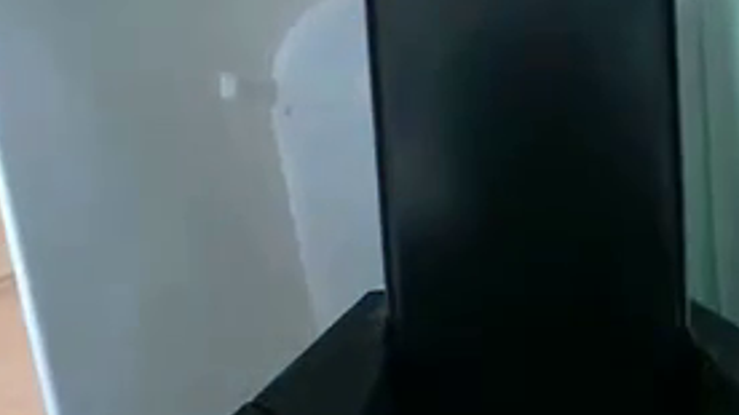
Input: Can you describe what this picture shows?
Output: A large black object with straight sides fills much of the right half of a blurry view, with a grey surface and a paler patch to its left, an orange-brown strip at the far left edge and something pale green at the right.
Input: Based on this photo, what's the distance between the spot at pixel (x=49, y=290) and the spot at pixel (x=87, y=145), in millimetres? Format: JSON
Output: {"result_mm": 22}
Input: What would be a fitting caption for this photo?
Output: A dark, flat-sided object looms in front of a plain grey surface.
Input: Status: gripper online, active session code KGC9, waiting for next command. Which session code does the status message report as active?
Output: The active session code is KGC9.
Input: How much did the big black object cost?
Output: Can't tell from the photo.
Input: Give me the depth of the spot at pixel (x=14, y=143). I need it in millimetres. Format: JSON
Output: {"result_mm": 112}
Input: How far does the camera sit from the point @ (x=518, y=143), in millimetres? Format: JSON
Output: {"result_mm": 85}
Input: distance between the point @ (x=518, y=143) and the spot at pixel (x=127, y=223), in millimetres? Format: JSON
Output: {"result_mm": 68}
